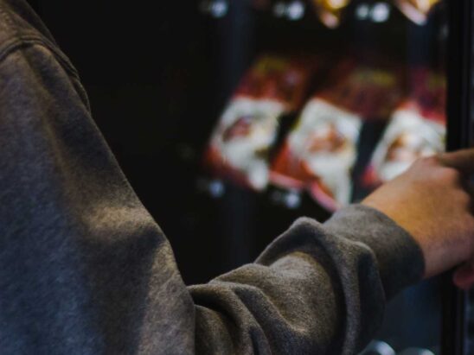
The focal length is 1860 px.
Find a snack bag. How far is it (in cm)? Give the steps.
Pixel: (334, 133)
Edges: (298, 187), (374, 67)
Size in the image = √((374 − 298)² + (187 − 67)²) = 142 px
True size ≈ 17.3 cm
Depth = focal length × true size ÷ size in the image = 1860 × 17.3 ÷ 142 = 226.6 cm
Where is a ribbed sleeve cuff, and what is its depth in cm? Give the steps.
Pixel: (381, 244)
Edges: (342, 208), (419, 280)
Size in the image = √((419 − 342)² + (280 − 208)²) = 105 px
True size ≈ 9.3 cm
Depth = focal length × true size ÷ size in the image = 1860 × 9.3 ÷ 105 = 164.7 cm
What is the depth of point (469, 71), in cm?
174.1
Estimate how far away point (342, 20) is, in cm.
218.0
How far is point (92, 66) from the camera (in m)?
2.323
